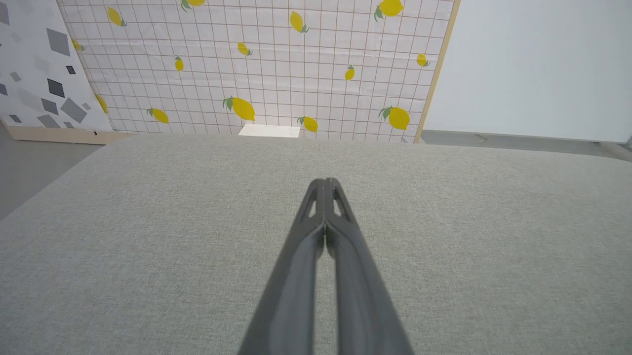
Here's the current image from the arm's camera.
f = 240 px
please estimate depth for the point at (571, 25)
In millimetres, please. Roughly is fine. Digits only.
Answer: 875
At what distance from the camera does the point at (284, 230) appear (millimetres)? Roughly is fine. Digits only.
Answer: 264
How far do you reckon the point at (557, 87) is from the point at (128, 242) (millimetres)? Roughly is fine. Digits only.
Answer: 1537
What's the camera's distance to the point at (171, 131) (millimetres)? Roughly is fine. Digits only.
Answer: 1033
Say whether the point at (557, 87) sits closer to the lens than the point at (306, 169) does. Return a boolean.
Answer: False
depth from camera for the point at (233, 297)
In millimetres, please. Roughly is fine. Digits only.
Answer: 204
Estimate the true distance between the point at (306, 169) and the point at (233, 297). In millimetres, please. Roughly is fine. Digits only.
Answer: 198
Find the depth of the point at (128, 242). In millimetres, please. Roughly is fine. Digits only.
Answer: 248
